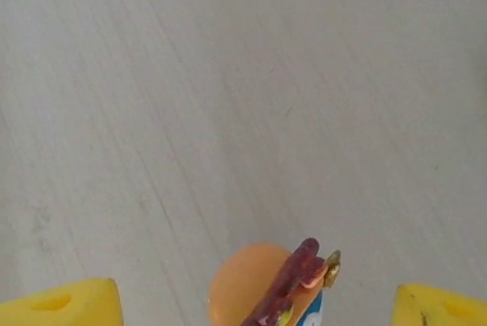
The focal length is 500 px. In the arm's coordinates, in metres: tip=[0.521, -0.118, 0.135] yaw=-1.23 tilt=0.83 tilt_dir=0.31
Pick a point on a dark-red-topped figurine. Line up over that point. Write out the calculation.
Dark-red-topped figurine: pixel (274, 308)
Where the gripper would land: (256, 309)
Offset right in the picture: about 0.003 m
Offset up in the picture: about 0.001 m
Picture right, in the arm's axes = (cos(yaw), sin(yaw)) = (cos(-1.23), sin(-1.23)) = (0.334, -0.942)
Picture up, in the arm's axes = (-sin(yaw), cos(yaw)) = (0.942, 0.334)
Move = offset right * picture right + offset up * picture up = 0.003 * (0.334, -0.942) + 0.001 * (0.942, 0.334) = (0.002, -0.002) m
Goal = tip + move = (0.521, -0.118) + (0.002, -0.002) = (0.523, -0.120) m
Length of the move = sqrt(0.002^2 + (-0.002)^2) = 0.003 m
Lined up before the move (within 0.02 m)? 0.003 < 0.02, so yes
